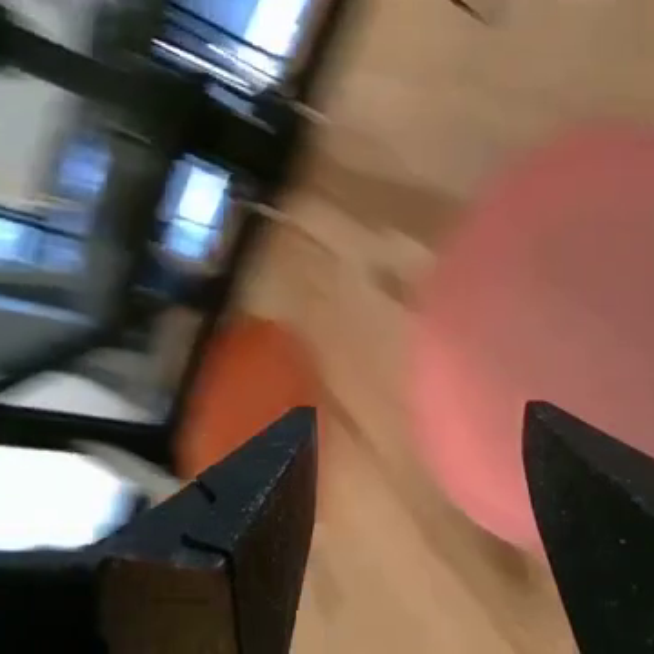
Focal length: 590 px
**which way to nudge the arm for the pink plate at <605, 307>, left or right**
right

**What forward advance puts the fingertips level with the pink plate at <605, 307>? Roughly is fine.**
about 17 cm

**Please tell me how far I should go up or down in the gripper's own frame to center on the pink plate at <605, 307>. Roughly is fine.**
3 cm down

